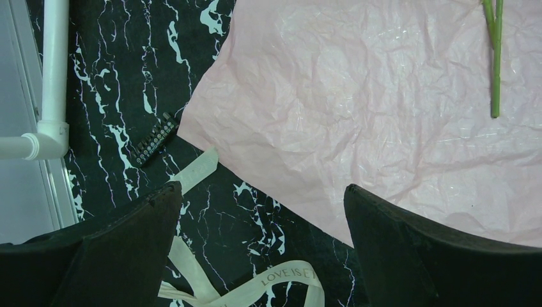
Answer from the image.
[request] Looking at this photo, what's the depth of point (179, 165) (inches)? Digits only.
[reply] 13.3
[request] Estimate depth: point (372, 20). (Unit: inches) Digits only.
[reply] 11.0
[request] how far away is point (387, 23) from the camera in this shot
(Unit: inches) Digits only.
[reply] 10.9
